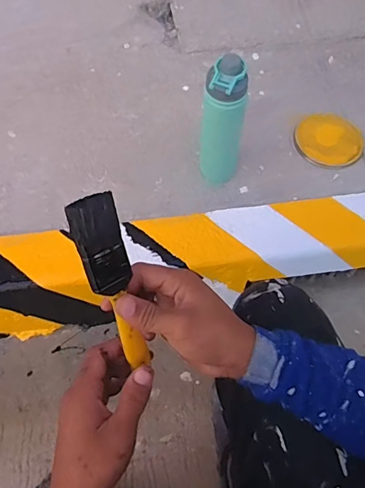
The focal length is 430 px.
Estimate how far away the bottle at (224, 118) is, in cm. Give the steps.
Edges: (232, 52), (213, 184)
Actual size parallel to the image plane: about 24.2 cm
Size in pixels = sqrt((232 - 213)^2 + (184 - 52)^2) = 133 px
Depth = focal length * actual size / size in pixels = 430 * 24.2 / 133 = 78.2 cm
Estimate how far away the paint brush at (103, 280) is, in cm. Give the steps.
Edges: (89, 195), (133, 369)
Actual size parallel to the image plane: about 15.4 cm
Size in pixels = sqrt((133 - 89)^2 + (369 - 195)^2) = 179 px
Depth = focal length * actual size / size in pixels = 430 * 15.4 / 179 = 37.0 cm
